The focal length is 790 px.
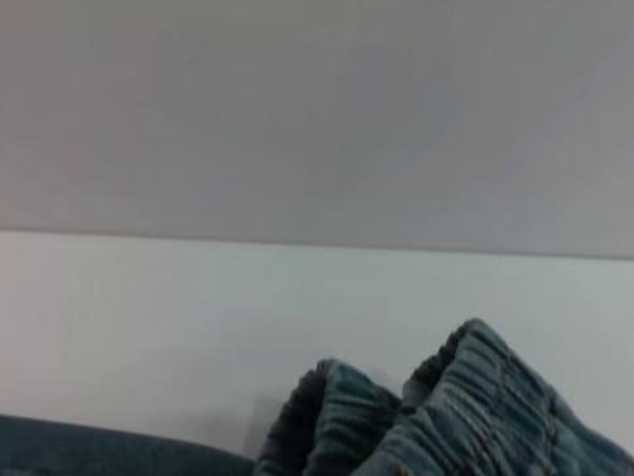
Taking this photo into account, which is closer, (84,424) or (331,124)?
(84,424)

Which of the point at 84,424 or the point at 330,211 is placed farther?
the point at 330,211

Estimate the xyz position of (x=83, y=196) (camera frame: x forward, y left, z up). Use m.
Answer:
(0.317, 0.093, 0.016)

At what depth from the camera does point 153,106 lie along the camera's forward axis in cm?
30.0

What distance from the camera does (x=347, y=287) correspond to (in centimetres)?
38.4

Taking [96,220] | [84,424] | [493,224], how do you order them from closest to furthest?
[84,424]
[96,220]
[493,224]

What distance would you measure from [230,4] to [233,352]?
0.131 m

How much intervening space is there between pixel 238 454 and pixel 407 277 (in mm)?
168

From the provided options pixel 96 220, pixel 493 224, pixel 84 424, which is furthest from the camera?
pixel 493 224

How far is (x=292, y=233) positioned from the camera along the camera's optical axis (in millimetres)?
385

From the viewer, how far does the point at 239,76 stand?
30.7cm

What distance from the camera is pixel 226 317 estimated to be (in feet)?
1.078

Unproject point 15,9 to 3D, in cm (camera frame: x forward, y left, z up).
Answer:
(25.4, 9.5, 7.2)

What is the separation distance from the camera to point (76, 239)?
12.84 inches

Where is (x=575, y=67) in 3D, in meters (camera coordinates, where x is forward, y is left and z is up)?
(0.383, -0.121, 0.080)

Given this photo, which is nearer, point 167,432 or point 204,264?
point 167,432

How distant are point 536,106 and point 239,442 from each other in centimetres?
22.1

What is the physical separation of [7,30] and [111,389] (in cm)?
12.3

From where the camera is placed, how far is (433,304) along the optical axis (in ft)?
1.332

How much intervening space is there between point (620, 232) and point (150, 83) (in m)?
0.341

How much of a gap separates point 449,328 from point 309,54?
0.515 feet

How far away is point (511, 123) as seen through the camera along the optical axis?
39.4 centimetres

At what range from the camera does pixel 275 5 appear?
292 mm
